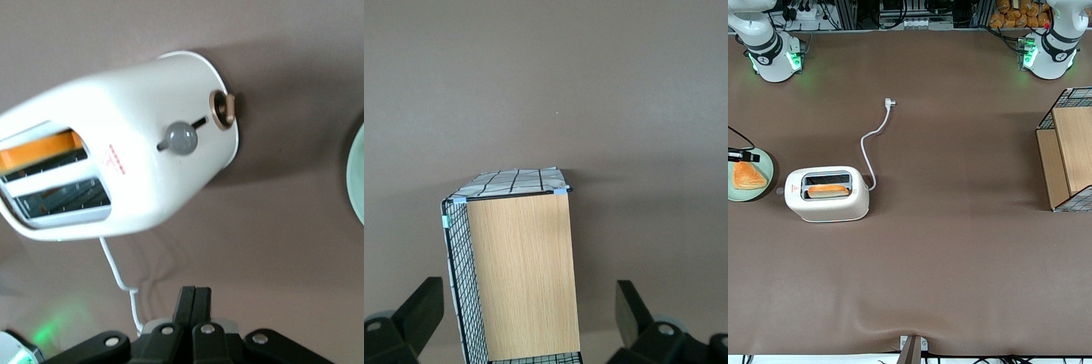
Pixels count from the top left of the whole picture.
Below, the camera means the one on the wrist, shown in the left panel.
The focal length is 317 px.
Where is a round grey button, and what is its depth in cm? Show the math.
Pixel: (180, 138)
Edge pixels: (165, 135), (197, 141)
Apparent span = √((197 - 165)² + (141 - 135)²) = 33 px
Physical span ≈ 2.3 cm
Depth = focal length × physical span / apparent span = 317 × 2.3 / 33 = 22.1 cm
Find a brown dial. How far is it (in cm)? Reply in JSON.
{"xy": [223, 108], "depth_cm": 30.1}
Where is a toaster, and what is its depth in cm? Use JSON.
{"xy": [133, 139], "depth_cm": 21.5}
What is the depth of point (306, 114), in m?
0.315
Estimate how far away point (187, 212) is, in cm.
43.7
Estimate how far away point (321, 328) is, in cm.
43.2
